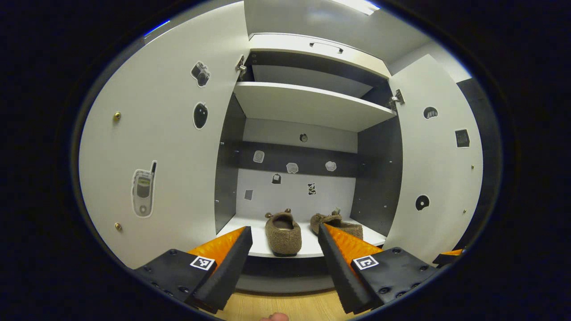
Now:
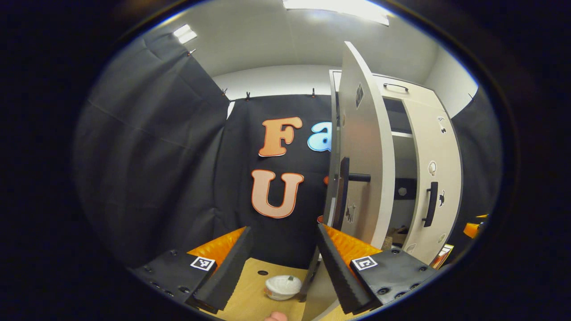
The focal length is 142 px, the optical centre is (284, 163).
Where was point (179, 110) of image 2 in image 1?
out of view
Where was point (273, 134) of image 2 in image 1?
hidden
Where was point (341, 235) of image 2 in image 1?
on the gripper
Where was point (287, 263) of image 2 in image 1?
hidden
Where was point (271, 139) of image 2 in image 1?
hidden
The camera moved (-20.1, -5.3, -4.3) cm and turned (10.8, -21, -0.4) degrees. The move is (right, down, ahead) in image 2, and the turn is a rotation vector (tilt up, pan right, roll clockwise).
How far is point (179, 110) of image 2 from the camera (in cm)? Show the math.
Same point in image 1: out of view, so can't triangulate
Depth by eye ≈ 57.5 cm
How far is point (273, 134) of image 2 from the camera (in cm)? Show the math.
Same point in image 1: hidden, so can't triangulate
Depth by eye ≈ 103.1 cm
